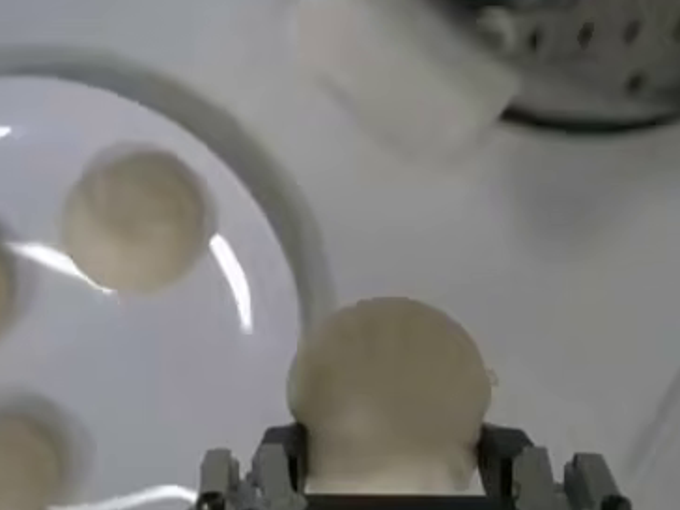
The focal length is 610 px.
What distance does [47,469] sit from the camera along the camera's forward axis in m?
0.434

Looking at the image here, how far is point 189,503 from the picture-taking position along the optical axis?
0.457 metres

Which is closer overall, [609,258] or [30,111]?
[30,111]

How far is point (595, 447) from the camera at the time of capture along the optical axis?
494 millimetres

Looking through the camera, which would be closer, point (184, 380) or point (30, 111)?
point (30, 111)

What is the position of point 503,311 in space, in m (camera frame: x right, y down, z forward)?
(0.128, 0.044, 0.472)

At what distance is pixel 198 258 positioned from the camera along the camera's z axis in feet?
1.395

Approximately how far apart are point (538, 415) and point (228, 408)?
0.812ft

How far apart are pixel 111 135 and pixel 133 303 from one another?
11.4cm

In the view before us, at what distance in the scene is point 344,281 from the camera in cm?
45.3

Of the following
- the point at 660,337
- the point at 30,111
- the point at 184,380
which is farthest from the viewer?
the point at 660,337

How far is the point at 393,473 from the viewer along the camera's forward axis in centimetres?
21.5

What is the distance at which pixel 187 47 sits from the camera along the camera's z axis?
16.52 inches

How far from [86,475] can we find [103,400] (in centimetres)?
5.9

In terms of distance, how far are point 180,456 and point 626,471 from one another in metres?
0.372

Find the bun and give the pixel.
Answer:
[389,389]

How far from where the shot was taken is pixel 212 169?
0.410 metres

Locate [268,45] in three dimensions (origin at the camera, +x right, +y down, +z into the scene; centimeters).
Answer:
(-4.8, -14.1, 42.7)
